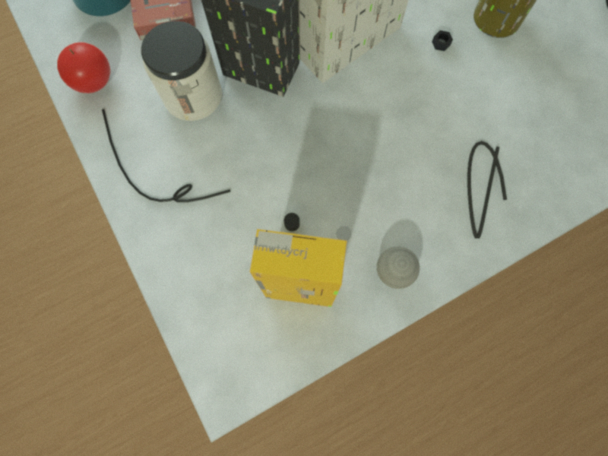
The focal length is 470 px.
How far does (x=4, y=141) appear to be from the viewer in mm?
1360

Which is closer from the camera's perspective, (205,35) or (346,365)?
(205,35)

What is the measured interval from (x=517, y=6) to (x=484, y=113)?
15.0cm

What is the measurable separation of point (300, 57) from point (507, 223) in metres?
0.386

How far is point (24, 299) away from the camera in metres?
1.234

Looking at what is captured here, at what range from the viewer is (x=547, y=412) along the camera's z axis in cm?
115.3

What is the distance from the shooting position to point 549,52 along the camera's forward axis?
0.715 meters

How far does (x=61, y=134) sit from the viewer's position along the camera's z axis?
1.366m

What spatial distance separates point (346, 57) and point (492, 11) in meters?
0.220

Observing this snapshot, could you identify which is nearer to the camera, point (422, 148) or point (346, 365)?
point (422, 148)

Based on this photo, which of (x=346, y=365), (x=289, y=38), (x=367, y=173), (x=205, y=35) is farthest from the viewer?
(x=346, y=365)

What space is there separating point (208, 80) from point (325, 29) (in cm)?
16.6

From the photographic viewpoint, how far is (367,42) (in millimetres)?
694

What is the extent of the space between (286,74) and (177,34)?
0.513 feet

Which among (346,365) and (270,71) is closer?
(270,71)

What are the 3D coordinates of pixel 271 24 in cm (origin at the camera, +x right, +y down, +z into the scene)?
(-3.8, -23.9, 54.9)

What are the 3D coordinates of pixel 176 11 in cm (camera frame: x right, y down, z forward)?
(-19.2, -32.6, 70.3)

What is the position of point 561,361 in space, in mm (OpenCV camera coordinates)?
(653, 339, 1186)

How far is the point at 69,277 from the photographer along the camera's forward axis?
49.19 inches

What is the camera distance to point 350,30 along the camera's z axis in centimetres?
63.2

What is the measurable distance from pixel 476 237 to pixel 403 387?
2.181ft

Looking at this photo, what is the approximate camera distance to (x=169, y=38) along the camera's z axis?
0.590m

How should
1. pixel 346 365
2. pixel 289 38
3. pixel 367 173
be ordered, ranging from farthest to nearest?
1. pixel 346 365
2. pixel 367 173
3. pixel 289 38
